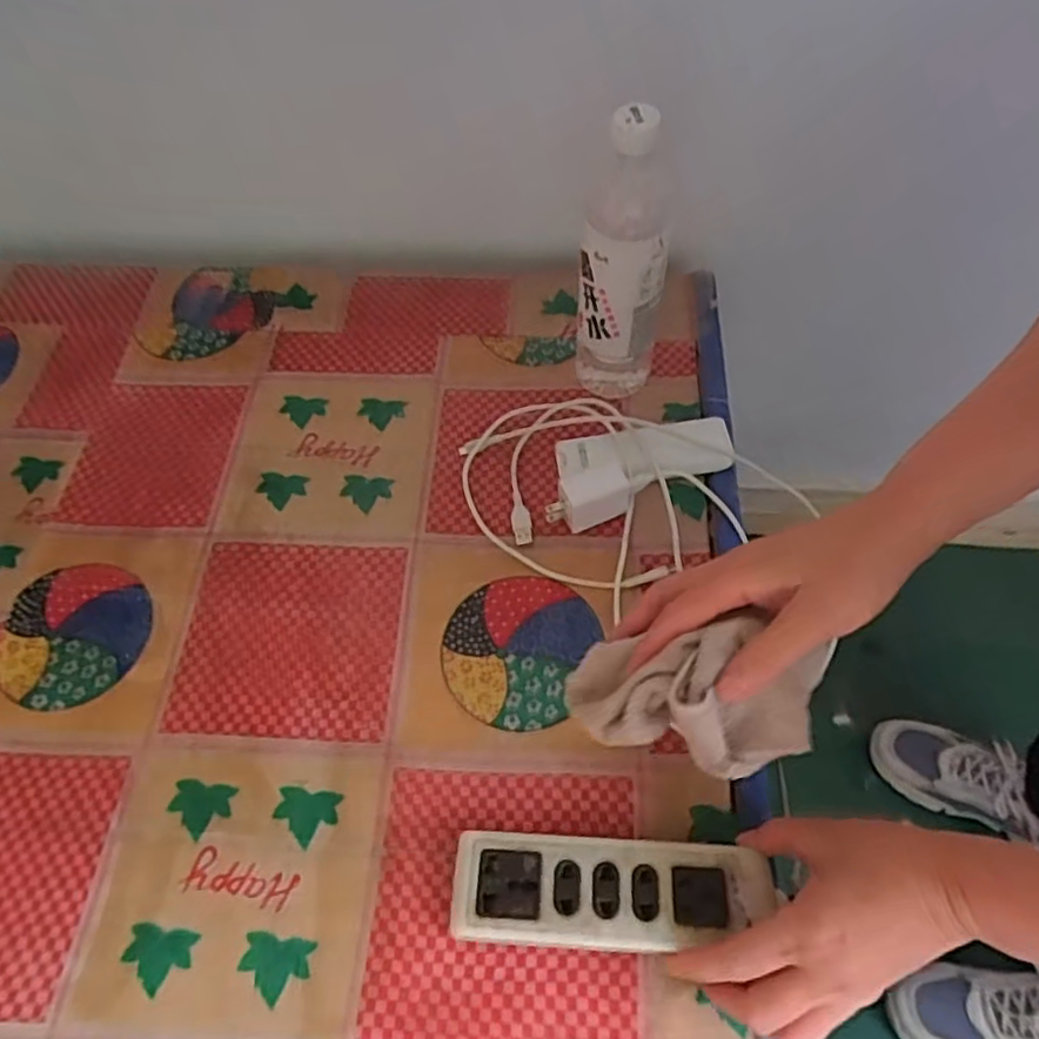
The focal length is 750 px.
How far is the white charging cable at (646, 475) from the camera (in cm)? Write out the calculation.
Opposite edges: (459, 448), (818, 516)
Physical span: about 27.2 cm
Span in pixels = sqrt((818 - 459)^2 + (516 - 448)^2) = 365 px
Depth = focal length * physical span / span in pixels = 750 * 27.2 / 365 = 55.9 cm
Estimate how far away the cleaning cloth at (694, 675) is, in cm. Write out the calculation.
Opposite edges: (566, 680), (821, 680)
Physical span: about 13.0 cm
Span in pixels = 821 - 566 = 255 px
Depth = focal length * physical span / span in pixels = 750 * 13.0 / 255 = 38.2 cm
